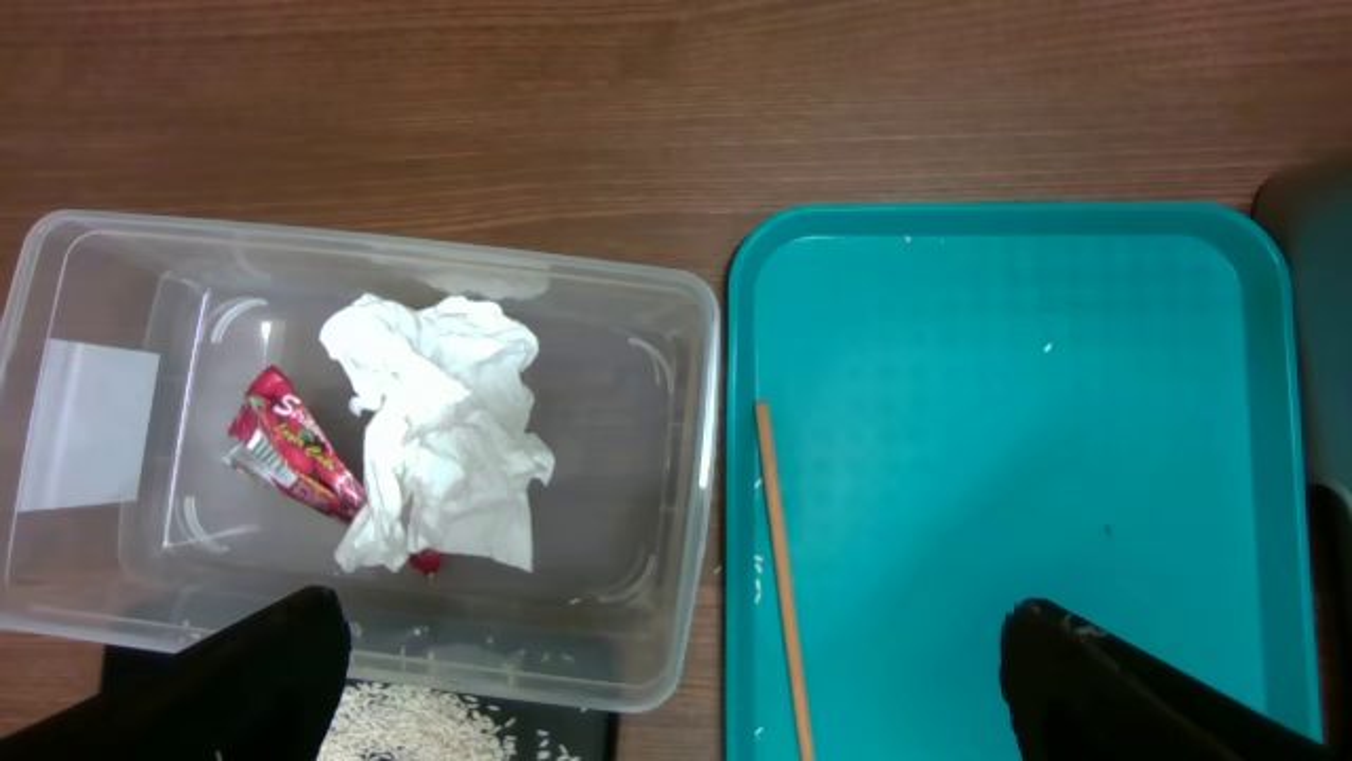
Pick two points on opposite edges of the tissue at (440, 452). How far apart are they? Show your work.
Physical size: about 12.7 cm
Edge pixels: (429, 309), (448, 553)
Size in pixels = sqrt((448 - 429)^2 + (553 - 309)^2) = 245 px
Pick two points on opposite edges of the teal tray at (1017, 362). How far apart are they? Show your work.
Physical size: about 30.3 cm
Edge pixels: (727, 483), (1302, 483)
Size in pixels = 1302 - 727 = 575 px
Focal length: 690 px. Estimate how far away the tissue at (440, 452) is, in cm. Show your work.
Distance = focal length * physical size / size in pixels = 690 * 12.7 / 245 = 35.8 cm
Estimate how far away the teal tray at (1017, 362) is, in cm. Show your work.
Distance = focal length * physical size / size in pixels = 690 * 30.3 / 575 = 36.4 cm
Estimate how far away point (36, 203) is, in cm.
42.0
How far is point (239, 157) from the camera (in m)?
0.42
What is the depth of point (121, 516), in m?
0.36
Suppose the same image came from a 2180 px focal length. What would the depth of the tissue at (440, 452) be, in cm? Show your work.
Distance = focal length * physical size / size in pixels = 2180 * 12.7 / 245 = 113.0 cm
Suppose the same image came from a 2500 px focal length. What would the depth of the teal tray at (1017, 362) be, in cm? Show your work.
Distance = focal length * physical size / size in pixels = 2500 * 30.3 / 575 = 131.7 cm
